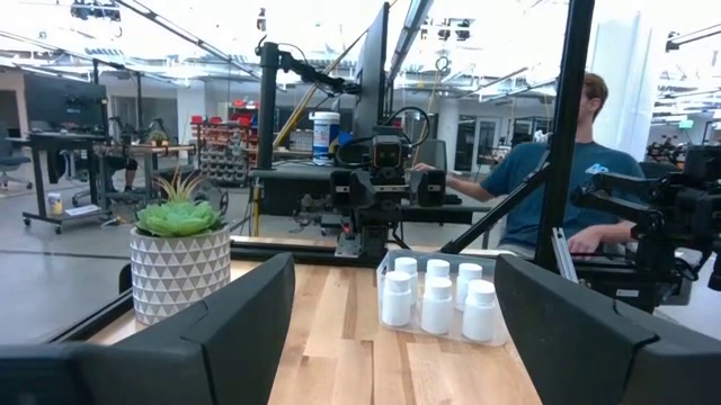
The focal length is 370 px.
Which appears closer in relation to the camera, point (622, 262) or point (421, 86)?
point (622, 262)

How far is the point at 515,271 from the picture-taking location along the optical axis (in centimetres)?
9.4

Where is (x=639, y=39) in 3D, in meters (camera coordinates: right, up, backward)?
(2.492, 1.506, -3.262)

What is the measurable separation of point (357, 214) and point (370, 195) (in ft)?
0.655

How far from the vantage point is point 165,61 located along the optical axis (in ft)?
15.864

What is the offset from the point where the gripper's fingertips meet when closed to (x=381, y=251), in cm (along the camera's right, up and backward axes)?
(2.8, -7.8, -67.4)

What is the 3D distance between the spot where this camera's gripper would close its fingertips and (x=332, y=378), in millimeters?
376

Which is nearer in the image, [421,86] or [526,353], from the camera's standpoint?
[526,353]

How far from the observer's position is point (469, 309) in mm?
515

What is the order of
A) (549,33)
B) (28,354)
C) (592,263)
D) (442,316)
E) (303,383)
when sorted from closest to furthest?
(28,354) → (303,383) → (442,316) → (592,263) → (549,33)

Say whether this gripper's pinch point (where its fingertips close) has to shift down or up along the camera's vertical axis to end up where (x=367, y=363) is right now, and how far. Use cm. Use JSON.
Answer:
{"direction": "down", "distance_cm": 18.2}

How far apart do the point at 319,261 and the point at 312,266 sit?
0.025 metres

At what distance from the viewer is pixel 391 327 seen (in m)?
0.550

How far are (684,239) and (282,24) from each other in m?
4.953

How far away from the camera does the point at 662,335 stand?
0.197 feet

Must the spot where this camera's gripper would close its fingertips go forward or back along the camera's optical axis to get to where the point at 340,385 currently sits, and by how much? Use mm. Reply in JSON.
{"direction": "forward", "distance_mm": 314}

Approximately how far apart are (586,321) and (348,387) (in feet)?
1.320

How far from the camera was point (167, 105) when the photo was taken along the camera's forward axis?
4.876 metres

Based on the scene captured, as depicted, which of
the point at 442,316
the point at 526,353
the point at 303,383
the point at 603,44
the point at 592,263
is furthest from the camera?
the point at 603,44

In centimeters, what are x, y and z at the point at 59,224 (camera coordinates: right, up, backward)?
(-313.5, -18.8, -371.2)

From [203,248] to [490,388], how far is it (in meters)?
0.418

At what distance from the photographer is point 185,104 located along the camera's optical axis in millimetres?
4915

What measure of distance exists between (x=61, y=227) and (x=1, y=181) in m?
0.795

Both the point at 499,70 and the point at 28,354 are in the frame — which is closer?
the point at 28,354

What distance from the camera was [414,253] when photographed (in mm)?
703

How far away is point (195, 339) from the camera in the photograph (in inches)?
2.32

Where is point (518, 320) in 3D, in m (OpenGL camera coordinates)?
(0.039, -0.029, -0.092)
